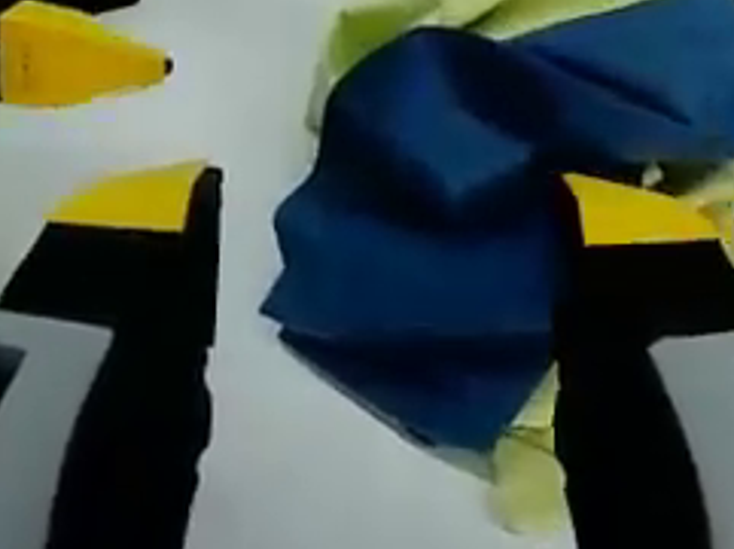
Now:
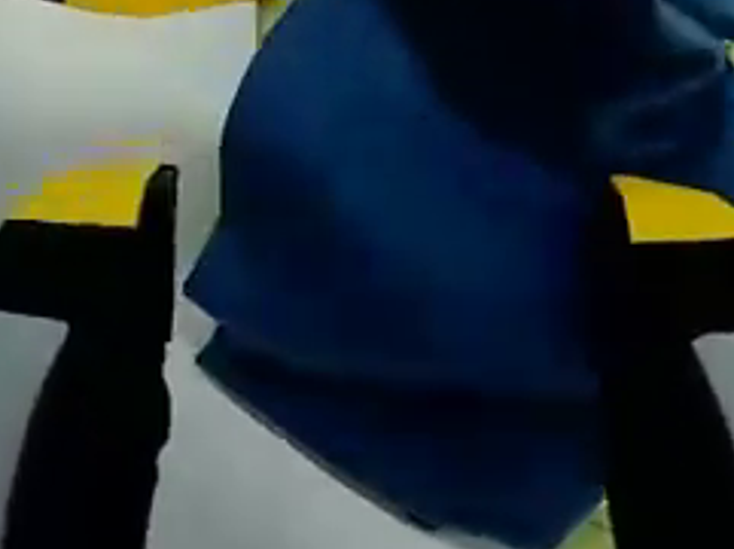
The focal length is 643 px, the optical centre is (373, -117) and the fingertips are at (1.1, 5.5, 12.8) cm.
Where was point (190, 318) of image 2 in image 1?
[260, 323]
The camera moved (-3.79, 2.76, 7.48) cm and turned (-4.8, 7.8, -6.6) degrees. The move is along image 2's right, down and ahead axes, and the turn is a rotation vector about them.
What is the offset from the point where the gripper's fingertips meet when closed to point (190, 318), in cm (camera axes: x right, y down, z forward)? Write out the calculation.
Match in image 1: (260, 323)
Lens distortion: too large to triangulate
Depth ≈ 14.1 cm
Right of the camera ≈ -5.0 cm
Down from the camera ≈ 11.9 cm
From the fingertips = (right, down, depth) − fingertips = (-5.0, 11.9, 14.1) − (1.1, 5.5, 12.8) = (-6.1, 6.4, 1.3) cm
Between the fingers? no
